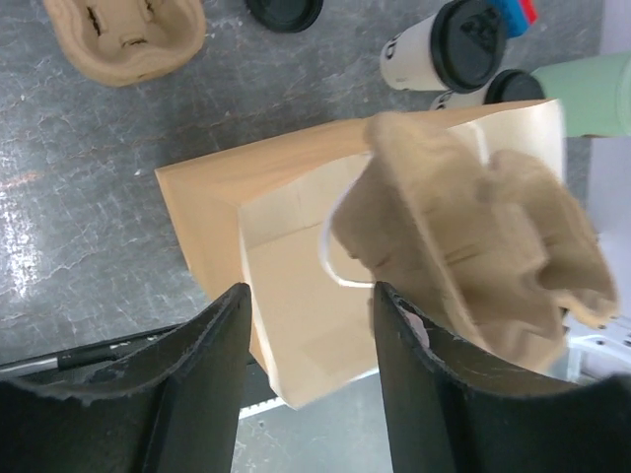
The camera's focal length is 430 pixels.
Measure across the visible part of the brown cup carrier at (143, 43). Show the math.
Physical span ≈ 10.1 cm
Opposite edges: (59, 43), (202, 43)
Span in the image = 202 - 59 = 143 px
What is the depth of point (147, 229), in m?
0.42
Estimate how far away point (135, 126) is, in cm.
39.8
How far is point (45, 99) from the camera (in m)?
0.36
